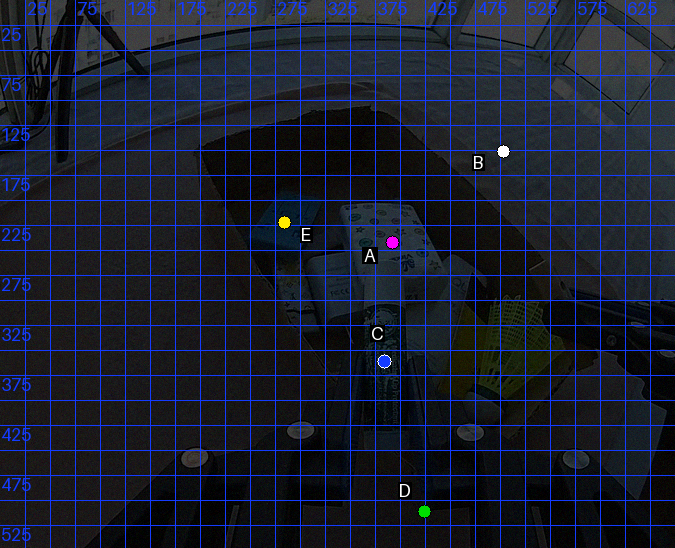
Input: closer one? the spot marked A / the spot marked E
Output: The spot marked A is nearer.
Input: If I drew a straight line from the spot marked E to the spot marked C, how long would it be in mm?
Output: 156 mm
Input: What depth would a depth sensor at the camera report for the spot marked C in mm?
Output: It's 112 mm away.
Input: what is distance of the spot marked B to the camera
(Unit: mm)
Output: 434 mm or so.
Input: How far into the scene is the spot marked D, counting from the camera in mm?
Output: It's roughly 171 mm from the lens.
